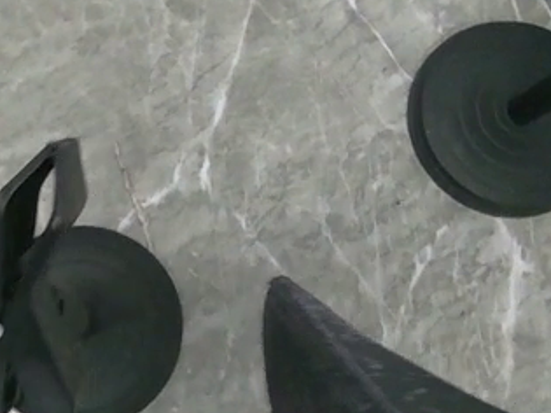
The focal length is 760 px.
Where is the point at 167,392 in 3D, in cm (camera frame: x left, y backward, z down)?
(6.0, -40.7, 10.1)

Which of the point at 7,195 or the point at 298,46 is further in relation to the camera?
the point at 298,46

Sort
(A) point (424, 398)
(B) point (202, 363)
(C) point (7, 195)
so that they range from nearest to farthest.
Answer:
(A) point (424, 398)
(C) point (7, 195)
(B) point (202, 363)

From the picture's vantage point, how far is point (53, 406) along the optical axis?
19.1cm

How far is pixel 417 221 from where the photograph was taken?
44.8cm

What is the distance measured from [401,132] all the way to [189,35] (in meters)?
0.136

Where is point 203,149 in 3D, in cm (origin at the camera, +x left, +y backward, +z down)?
(4.2, -43.5, -3.3)

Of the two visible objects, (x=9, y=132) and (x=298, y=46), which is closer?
(x=9, y=132)

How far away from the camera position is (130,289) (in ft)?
1.309

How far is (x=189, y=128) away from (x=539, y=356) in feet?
0.759

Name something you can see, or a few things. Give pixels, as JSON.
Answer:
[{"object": "empty stand", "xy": [39, 214]}]

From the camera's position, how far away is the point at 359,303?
43.4cm

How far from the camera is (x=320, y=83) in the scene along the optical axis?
454 millimetres

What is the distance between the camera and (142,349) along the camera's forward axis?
39.5cm

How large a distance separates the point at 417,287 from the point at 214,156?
0.135 meters

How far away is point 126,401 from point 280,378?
0.279m

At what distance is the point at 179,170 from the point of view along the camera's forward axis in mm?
431

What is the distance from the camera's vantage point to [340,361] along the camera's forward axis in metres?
0.101
